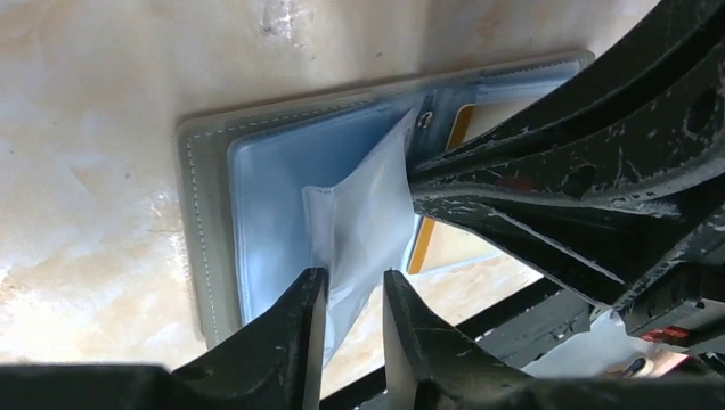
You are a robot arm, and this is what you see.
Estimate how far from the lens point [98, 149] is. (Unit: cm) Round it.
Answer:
approximately 12 centimetres
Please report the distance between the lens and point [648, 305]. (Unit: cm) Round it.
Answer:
approximately 13 centimetres
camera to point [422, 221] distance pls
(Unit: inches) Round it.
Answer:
approximately 8 inches
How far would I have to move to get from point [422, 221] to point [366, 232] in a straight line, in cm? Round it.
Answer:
approximately 6 centimetres
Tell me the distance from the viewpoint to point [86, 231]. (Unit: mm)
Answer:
approximately 131 millimetres
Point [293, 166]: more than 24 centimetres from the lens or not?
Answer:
no
